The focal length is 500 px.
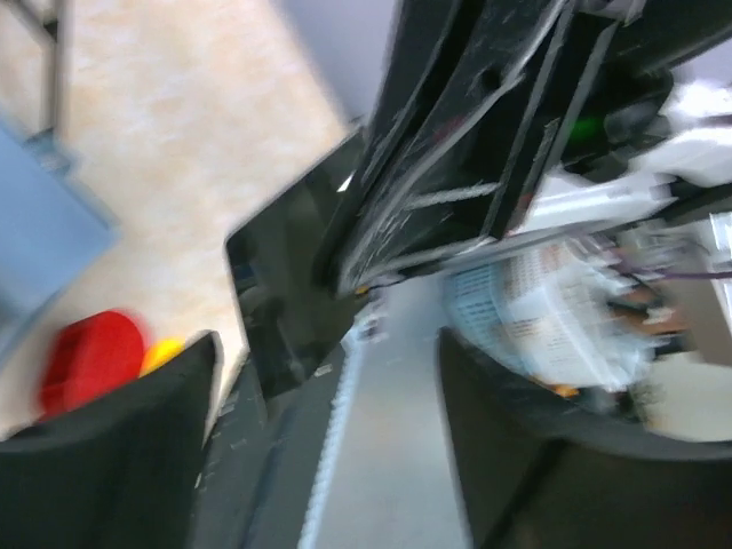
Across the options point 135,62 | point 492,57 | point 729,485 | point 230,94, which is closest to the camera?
point 729,485

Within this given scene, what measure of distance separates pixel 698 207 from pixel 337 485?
41.1 centimetres

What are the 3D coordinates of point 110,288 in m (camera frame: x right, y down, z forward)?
(-0.157, 0.009, 0.292)

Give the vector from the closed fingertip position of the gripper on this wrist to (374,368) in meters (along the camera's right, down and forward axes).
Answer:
(0.019, 0.086, 0.405)

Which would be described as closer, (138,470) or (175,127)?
(138,470)

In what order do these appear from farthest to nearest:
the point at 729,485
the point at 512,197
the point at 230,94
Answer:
the point at 230,94 > the point at 512,197 > the point at 729,485

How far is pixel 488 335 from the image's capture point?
877mm

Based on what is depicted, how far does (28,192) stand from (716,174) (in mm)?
499

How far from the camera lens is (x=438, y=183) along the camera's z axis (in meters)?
0.173

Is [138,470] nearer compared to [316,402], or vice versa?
[138,470]

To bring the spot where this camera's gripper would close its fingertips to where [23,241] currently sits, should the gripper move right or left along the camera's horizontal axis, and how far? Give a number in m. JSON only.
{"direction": "left", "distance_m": 0.154}

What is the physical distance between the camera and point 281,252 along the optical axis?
5.51 inches

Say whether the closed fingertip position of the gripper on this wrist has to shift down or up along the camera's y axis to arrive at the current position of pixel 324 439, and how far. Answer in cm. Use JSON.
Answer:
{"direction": "down", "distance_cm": 12.6}

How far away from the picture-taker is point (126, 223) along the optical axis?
0.316 m

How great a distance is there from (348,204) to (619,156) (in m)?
0.196

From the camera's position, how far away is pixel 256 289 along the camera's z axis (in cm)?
13.7

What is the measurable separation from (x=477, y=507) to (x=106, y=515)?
0.061 metres

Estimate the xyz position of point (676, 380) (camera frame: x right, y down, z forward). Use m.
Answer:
(2.789, 0.954, 4.628)

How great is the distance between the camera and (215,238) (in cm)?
39.1

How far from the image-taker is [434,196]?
17.0cm

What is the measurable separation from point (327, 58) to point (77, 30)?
1.399ft

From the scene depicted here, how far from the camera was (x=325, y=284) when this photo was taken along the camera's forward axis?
15.2cm

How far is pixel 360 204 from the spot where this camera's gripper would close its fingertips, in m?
0.042

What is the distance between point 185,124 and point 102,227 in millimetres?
188

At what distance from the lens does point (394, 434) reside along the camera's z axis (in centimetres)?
55.0

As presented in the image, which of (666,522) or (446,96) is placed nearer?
(666,522)

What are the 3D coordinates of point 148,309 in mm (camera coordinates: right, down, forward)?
(-143, 23, 313)
